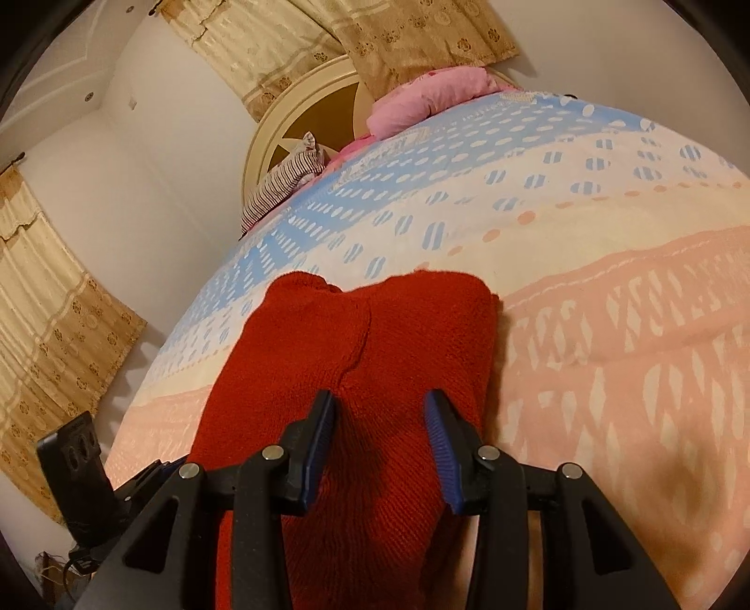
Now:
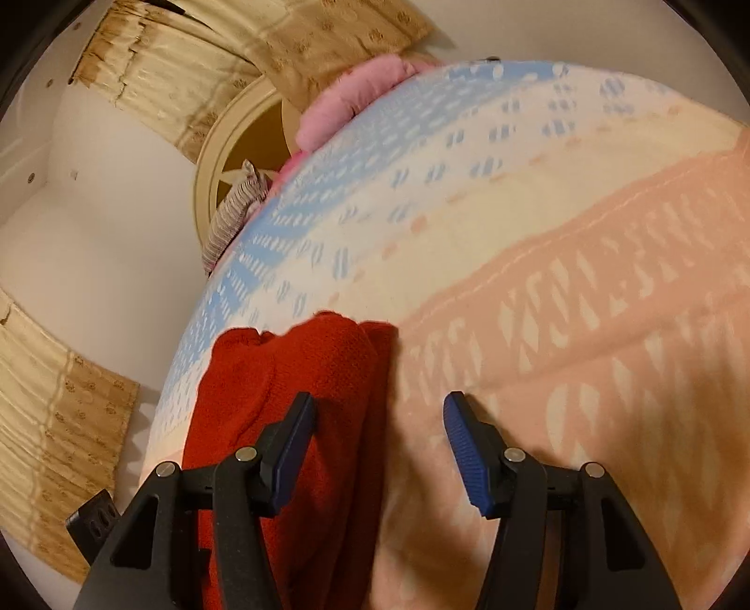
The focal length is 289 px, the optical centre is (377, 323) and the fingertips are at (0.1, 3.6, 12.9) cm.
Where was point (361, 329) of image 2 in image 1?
[488, 290]
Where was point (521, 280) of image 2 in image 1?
[625, 281]
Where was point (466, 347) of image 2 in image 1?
[578, 324]
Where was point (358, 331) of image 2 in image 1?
[487, 292]
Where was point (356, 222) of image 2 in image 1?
[450, 204]
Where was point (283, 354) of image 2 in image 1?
[380, 301]
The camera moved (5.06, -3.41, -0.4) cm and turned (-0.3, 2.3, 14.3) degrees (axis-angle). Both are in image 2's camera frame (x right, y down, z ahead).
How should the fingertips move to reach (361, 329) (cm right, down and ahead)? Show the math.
Same point in image 1: (488, 290)
Lens distortion: small
Corrected for the turn = (488, 290) rotated by (0.3, -2.3, -14.3) degrees = (464, 264)
Shift in x = 464 − 361 = 103 px
Pixels from centre = 464 − 377 = 87 px
Depth = (focal length × move right − pixels from centre × move ahead) ÷ shift = (289 × 5.06 − 87 × (-0.4)) ÷ 103 = (1462.34 − (-34.8)) ÷ 103 = 1497.14 ÷ 103 = 14.5 cm
Right of the camera = (x − centre x) × depth ÷ focal length = (361 − 377) × 14.5 ÷ 289 = -0.8 cm
Down from the camera = (y − centre y) × depth ÷ focal length = (329 − 323) × 14.5 ÷ 289 = 0.3 cm
Offset = (right, down, depth) − fingertips = (-0.8, 0.3, 14.5) − (0.1, 3.6, 12.9) = (-0.9, -3.3, 1.6) cm
Is that point where the fingertips would close? no
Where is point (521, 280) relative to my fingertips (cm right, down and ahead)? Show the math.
Same point in image 1: (625, 281)
Lens distortion: too large to triangulate
Depth by eye ≈ 11.7 cm
Right of the camera ≈ 6.5 cm
Down from the camera ≈ -1.9 cm
Offset = (right, down, depth) − fingertips = (6.5, -1.9, 11.7) − (0.1, 3.6, 12.9) = (6.4, -5.5, -1.2) cm
Is that point where the fingertips would close? no
